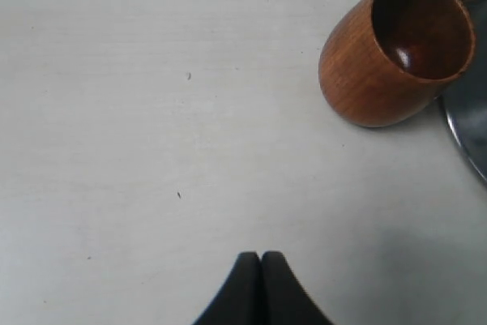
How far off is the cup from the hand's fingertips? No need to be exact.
Roughly 142 millimetres
